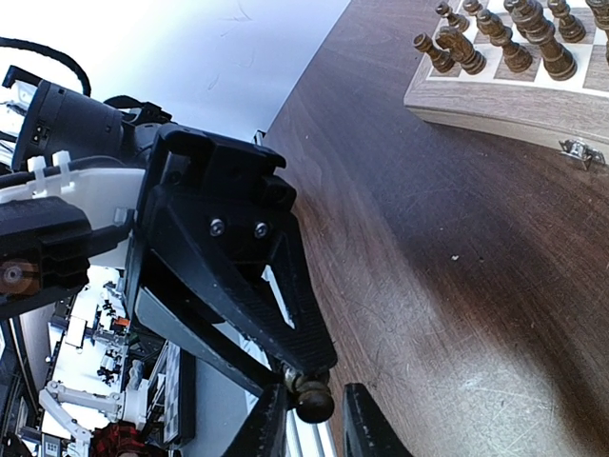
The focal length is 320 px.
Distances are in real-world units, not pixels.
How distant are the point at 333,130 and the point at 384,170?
13.2 centimetres

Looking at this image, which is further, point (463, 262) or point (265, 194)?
point (463, 262)

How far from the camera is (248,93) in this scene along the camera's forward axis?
24.74 inches

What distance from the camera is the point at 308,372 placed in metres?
0.091

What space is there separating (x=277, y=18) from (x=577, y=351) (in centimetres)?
66.1

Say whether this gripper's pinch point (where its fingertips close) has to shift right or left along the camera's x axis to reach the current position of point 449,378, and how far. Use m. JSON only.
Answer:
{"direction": "right", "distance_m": 0.077}

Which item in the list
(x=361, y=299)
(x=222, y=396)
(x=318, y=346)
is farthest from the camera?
(x=222, y=396)

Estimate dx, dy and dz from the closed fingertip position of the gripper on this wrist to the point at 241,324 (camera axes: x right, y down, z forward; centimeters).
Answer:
(-2.3, -2.4, 0.4)

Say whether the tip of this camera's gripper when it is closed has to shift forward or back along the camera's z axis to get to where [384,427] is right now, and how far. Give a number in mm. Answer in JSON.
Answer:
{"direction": "back", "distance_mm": 26}

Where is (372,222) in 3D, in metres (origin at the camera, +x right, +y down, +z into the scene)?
(0.052, -0.003, 0.261)

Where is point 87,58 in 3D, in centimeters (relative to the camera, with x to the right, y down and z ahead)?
(-46.3, -34.9, 50.0)

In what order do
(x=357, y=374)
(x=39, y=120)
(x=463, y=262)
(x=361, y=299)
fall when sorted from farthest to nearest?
(x=361, y=299) → (x=357, y=374) → (x=463, y=262) → (x=39, y=120)

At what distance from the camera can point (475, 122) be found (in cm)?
18.0

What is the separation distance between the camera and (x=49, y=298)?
9.0cm

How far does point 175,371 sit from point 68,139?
0.529 meters

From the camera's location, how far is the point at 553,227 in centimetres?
13.2

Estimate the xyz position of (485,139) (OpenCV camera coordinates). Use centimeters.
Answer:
(11.6, -5.7, 18.5)

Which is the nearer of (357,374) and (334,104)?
(357,374)

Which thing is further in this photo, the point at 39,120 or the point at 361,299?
the point at 361,299

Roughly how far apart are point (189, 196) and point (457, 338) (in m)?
0.155

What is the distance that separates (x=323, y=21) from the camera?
554mm

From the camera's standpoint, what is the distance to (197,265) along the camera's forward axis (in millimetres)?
102

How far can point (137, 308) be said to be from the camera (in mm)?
124

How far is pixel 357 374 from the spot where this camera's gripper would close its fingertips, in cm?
13.8

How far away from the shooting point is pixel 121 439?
65.8cm

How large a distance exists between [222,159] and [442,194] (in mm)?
148

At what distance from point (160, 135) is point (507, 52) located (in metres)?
0.185
